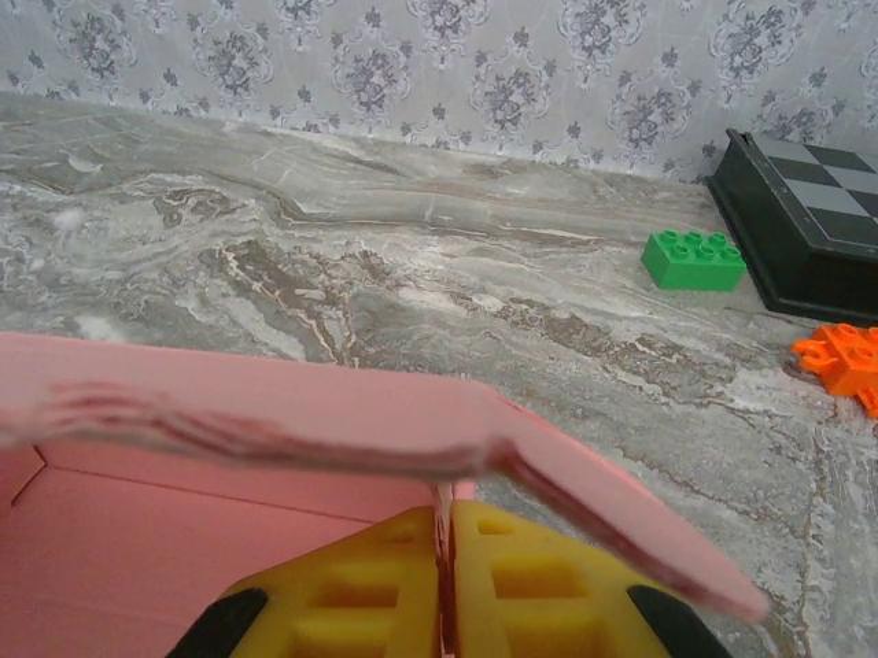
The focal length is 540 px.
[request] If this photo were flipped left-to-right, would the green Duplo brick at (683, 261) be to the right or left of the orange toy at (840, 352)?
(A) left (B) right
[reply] B
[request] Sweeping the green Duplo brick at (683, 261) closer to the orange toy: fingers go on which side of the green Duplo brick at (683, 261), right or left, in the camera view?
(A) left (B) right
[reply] A
